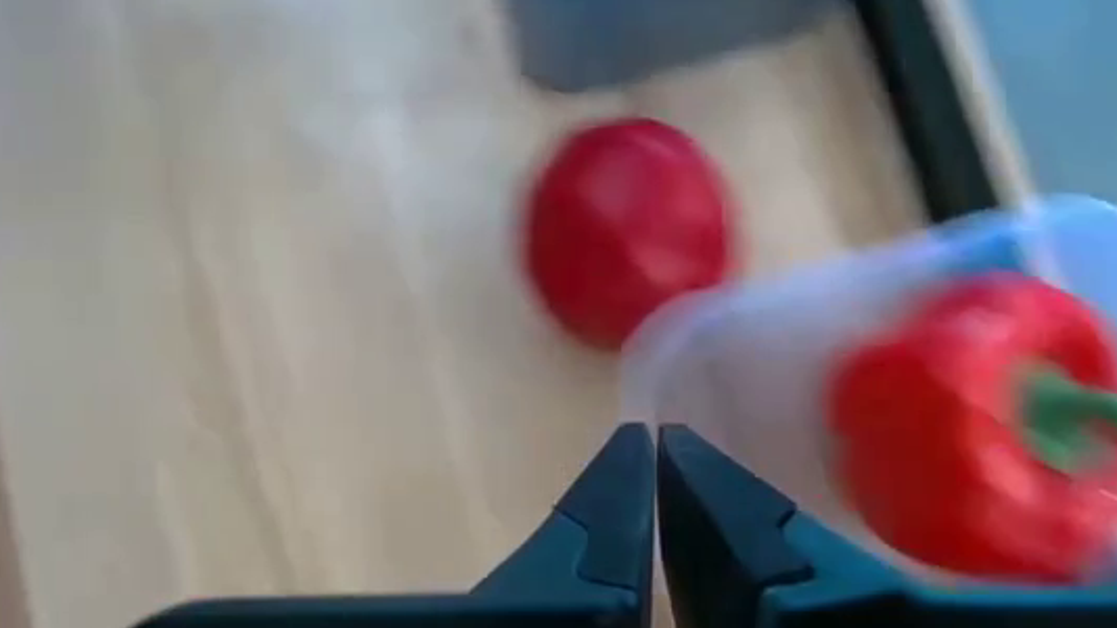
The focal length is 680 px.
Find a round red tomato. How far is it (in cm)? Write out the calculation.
Pixel: (626, 208)
Edges: (532, 280), (712, 166)
Size in the image = sqrt((712 - 532)^2 + (280 - 166)^2) = 213 px
True size ≈ 6.0 cm
Distance from the camera = focal length * true size / size in the image = 680 * 6.0 / 213 = 19.2 cm
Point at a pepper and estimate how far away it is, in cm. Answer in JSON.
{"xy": [1002, 442], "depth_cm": 15.2}
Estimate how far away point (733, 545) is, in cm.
6.7
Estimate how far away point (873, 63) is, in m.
0.253
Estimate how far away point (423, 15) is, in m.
0.242
